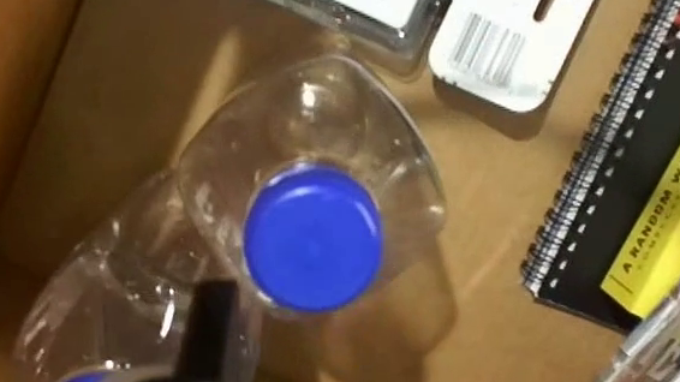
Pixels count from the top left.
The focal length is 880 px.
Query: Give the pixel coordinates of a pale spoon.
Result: Not visible
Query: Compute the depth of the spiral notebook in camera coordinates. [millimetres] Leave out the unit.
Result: 359
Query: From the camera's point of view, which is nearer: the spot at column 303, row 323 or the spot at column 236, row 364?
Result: spot at column 236, row 364
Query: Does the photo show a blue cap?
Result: Yes
